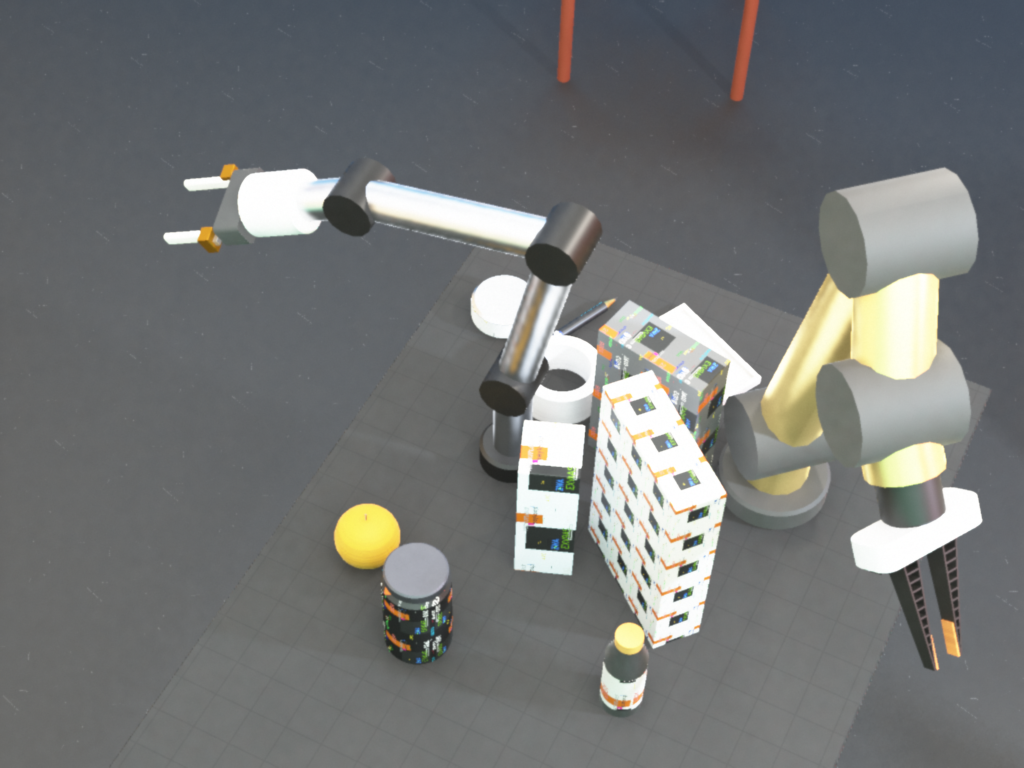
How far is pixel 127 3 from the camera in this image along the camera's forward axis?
3966 mm

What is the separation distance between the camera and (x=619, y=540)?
6.461ft

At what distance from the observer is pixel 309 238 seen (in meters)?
3.526

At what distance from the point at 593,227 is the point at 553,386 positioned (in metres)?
0.441

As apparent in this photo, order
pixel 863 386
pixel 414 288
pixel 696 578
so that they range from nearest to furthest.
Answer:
1. pixel 863 386
2. pixel 696 578
3. pixel 414 288

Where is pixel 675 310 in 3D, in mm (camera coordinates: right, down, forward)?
(213, -96, 2275)

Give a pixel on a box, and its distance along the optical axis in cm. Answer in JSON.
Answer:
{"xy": [548, 496], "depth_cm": 191.3}

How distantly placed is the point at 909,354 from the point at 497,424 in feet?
1.944

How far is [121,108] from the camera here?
3.750 m

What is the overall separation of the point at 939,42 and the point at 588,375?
82.47 inches

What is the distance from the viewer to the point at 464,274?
232.1 cm

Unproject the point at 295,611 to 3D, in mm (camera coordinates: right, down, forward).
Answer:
(-247, 259, 1994)

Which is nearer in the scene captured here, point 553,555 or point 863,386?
point 863,386

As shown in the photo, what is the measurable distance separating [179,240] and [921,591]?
926 mm

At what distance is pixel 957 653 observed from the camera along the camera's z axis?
173.7cm

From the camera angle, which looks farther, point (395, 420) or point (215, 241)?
point (395, 420)

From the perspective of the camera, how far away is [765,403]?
1.962 m

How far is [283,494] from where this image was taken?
3135 millimetres
